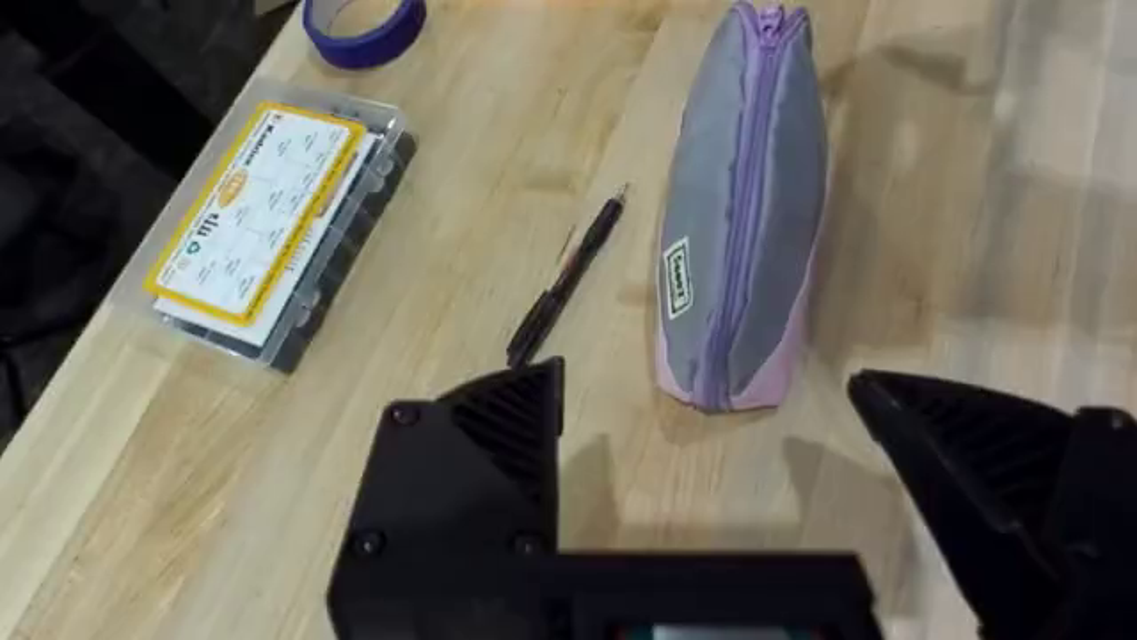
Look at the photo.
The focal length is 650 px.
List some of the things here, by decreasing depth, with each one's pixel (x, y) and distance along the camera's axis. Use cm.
- blue tape roll: [389, 40]; 49.8 cm
- clear plastic organizer box: [299, 301]; 40.7 cm
- black pen: [548, 308]; 39.7 cm
- gray purple pencil case: [739, 235]; 29.6 cm

